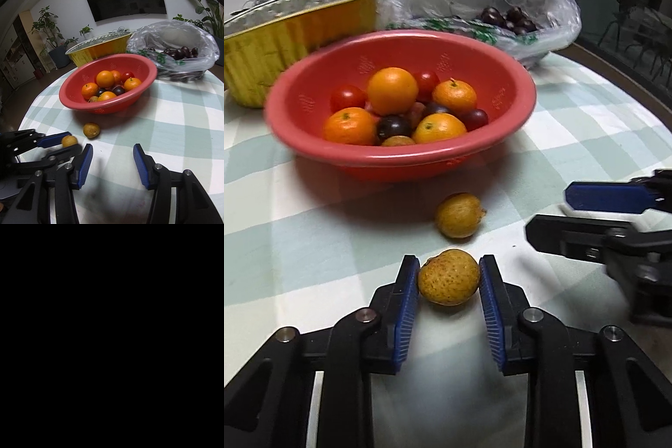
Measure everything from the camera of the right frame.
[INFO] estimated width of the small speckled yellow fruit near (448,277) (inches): 1.1
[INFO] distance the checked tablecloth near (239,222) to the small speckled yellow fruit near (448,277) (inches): 6.1
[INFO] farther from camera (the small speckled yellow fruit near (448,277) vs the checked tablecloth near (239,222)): checked tablecloth
